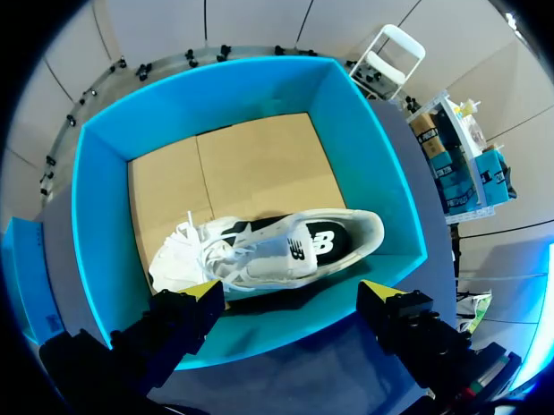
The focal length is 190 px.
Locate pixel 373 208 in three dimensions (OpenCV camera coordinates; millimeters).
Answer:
(136, 1, 242)

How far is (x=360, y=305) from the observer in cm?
9.4

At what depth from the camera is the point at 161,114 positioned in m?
0.205

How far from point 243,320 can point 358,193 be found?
23.7 centimetres

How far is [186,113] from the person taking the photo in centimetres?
22.9

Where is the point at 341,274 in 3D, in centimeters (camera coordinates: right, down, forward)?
(8.8, 9.2, 23.7)

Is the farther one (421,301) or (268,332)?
(268,332)

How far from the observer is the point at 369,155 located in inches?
8.70

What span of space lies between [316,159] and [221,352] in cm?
30.8

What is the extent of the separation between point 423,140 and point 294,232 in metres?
1.281

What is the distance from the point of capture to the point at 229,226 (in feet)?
0.734

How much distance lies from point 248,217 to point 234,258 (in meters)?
0.105

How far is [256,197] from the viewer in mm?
288

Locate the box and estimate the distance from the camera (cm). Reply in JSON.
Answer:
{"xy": [369, 165], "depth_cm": 22.7}

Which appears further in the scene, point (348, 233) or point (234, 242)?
point (348, 233)

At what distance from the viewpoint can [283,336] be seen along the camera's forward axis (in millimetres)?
128

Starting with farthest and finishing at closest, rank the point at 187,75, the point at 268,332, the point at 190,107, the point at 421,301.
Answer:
the point at 190,107, the point at 187,75, the point at 268,332, the point at 421,301

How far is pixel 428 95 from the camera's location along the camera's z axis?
1299 mm
